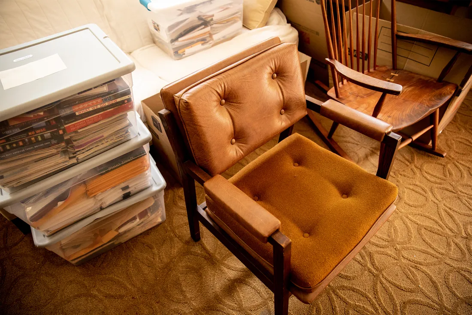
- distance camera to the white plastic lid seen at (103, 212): 1.1 meters
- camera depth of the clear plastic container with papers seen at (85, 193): 1.1 meters
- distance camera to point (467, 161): 1.5 meters
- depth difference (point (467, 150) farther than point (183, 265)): 0.3 meters
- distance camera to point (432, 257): 1.2 meters
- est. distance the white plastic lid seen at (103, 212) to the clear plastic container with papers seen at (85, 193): 0.1 meters
